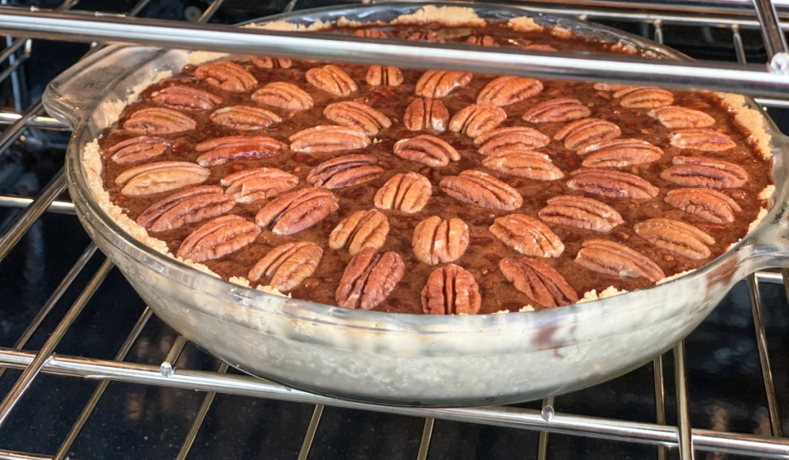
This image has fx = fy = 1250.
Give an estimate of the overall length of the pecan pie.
226 mm

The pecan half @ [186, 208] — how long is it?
32 mm

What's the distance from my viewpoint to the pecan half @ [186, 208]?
404 mm

